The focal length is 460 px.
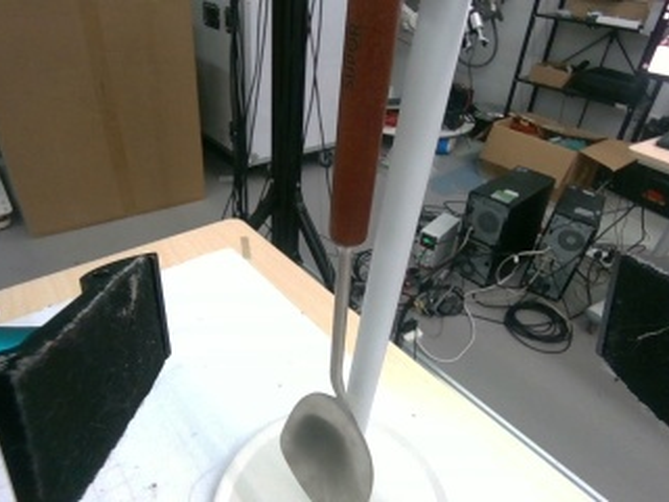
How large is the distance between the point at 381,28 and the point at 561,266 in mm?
1649

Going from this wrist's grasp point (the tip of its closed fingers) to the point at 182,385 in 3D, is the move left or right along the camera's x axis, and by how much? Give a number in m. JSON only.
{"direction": "left", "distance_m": 0.173}

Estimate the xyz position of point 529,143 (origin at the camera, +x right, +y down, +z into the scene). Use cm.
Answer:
(99.0, -54.6, 229.9)

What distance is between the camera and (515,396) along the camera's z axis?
1.34 m

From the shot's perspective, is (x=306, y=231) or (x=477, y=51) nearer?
(x=306, y=231)

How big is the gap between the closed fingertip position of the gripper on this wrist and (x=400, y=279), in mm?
128

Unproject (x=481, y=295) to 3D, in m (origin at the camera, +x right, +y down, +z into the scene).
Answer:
(0.553, 0.169, 1.708)

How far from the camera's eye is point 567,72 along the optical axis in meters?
2.53

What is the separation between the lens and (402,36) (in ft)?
8.33

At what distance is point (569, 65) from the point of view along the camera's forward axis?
104.31 inches

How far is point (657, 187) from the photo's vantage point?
2.33 metres

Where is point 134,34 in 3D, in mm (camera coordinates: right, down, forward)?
(-722, -783, 1631)

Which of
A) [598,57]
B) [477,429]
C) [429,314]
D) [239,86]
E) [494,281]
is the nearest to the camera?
[477,429]

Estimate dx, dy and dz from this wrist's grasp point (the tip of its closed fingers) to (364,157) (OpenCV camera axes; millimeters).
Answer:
(3, -41, 56)

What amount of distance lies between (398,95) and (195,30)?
131.2 centimetres

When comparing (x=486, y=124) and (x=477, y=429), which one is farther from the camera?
(x=486, y=124)

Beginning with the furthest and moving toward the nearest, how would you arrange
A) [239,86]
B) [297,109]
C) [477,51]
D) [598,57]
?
[477,51] > [598,57] > [297,109] > [239,86]

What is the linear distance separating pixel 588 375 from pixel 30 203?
6.713 ft

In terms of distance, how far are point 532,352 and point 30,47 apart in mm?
1930

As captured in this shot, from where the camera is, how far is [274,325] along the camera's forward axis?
1.908ft

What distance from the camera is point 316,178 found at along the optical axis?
2.44 m

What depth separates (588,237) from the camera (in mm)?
1515

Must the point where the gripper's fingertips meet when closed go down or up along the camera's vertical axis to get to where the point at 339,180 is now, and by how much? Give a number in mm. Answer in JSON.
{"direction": "up", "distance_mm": 33}

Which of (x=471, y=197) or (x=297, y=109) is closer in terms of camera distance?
(x=297, y=109)

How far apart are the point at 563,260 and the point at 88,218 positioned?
182.9cm

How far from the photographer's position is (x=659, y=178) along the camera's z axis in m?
2.32

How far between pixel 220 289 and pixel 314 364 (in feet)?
0.61
